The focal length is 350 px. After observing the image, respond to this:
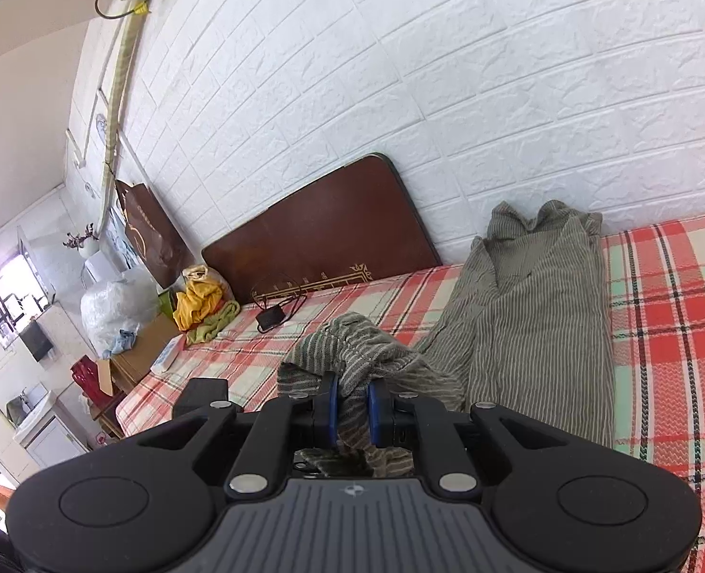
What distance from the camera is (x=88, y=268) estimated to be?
5.758 feet

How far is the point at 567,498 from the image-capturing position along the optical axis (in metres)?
0.048

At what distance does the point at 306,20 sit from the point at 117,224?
1618 millimetres

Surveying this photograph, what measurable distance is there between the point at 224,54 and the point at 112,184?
108.0 centimetres

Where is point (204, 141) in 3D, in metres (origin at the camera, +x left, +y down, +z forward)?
(0.396, -0.391, 0.849)

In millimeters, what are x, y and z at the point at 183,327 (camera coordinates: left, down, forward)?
(561, 134, 1091)

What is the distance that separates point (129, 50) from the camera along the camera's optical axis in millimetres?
741

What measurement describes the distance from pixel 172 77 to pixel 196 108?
13.6 cm

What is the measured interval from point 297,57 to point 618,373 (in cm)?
69.1

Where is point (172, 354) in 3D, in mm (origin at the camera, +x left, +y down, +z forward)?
(633, 234, 1127)

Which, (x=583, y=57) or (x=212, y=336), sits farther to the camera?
(x=212, y=336)

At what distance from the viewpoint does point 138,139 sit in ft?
3.372

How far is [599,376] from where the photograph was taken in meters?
0.255

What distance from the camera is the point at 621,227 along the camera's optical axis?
433 mm

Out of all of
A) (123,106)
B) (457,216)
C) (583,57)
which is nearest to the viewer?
(583,57)

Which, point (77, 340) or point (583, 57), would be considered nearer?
point (583, 57)

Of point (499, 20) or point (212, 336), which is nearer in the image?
point (499, 20)

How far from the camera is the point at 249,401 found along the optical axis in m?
0.618

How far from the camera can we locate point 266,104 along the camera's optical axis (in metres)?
0.675

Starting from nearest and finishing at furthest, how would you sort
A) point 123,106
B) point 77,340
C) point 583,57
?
1. point 583,57
2. point 123,106
3. point 77,340

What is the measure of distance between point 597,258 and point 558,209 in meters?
0.122

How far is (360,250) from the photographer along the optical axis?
753mm

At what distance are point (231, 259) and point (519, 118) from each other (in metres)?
0.920
